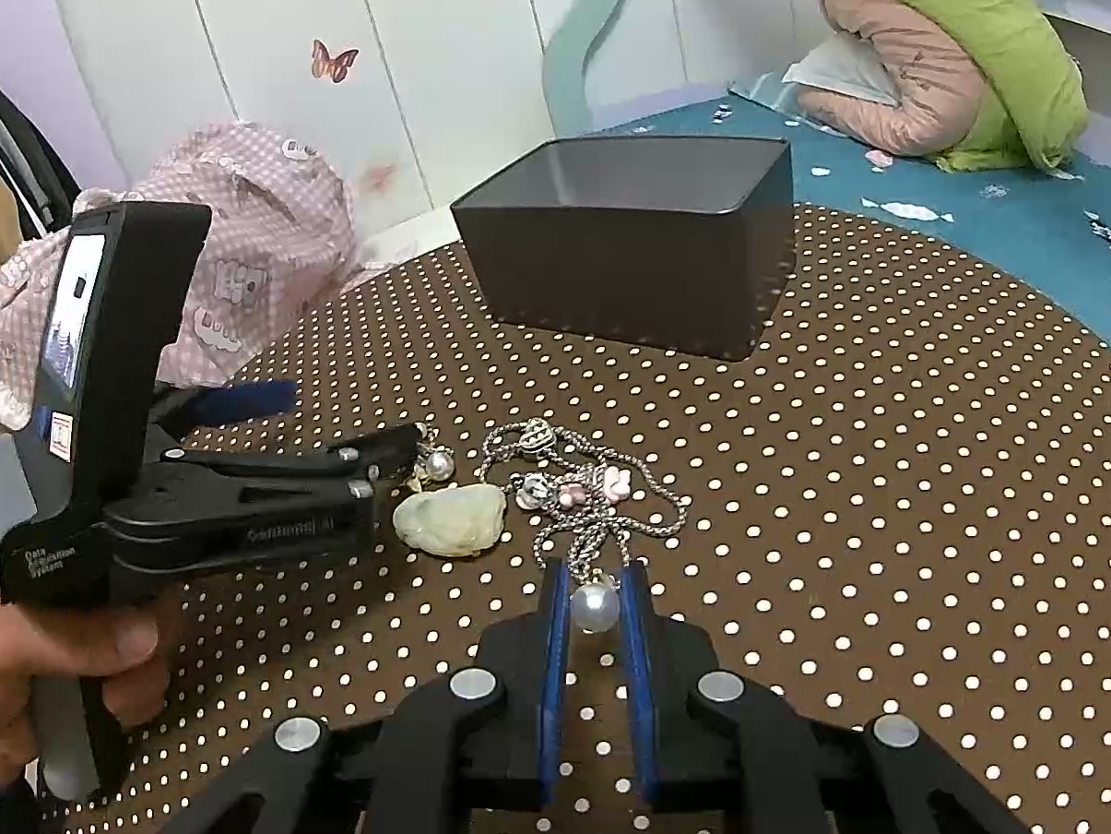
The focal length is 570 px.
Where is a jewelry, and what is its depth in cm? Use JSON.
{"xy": [579, 497], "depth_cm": 19.5}
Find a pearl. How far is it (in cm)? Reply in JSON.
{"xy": [594, 601], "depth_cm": 12.5}
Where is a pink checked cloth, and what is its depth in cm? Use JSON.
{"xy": [281, 244], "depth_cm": 90.1}
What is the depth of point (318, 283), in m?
1.05
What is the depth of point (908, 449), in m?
0.18
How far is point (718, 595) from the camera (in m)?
0.16
